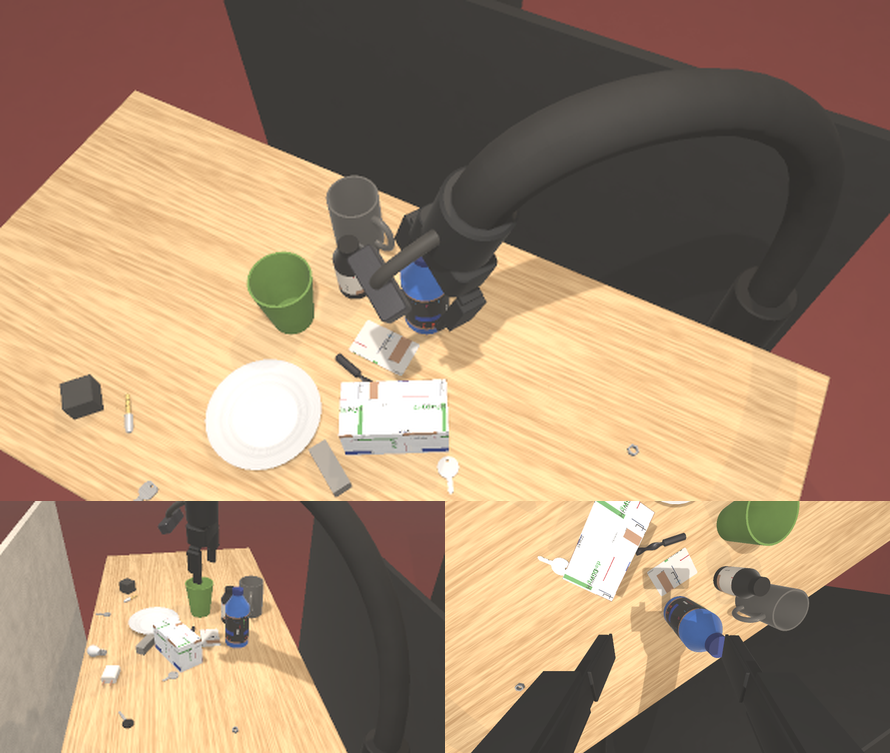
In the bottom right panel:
The cup @ <761, 521> sits 0.330 meters from the camera.
The box @ <607, 546> sits 0.251 meters from the camera.
The mug @ <767, 604> sits 0.332 meters from the camera.
The spot at <640, 642> sits 0.398 meters from the camera.
The key @ <556, 565> sits 0.310 meters from the camera.
The bottle @ <695, 626> sits 0.267 meters from the camera.
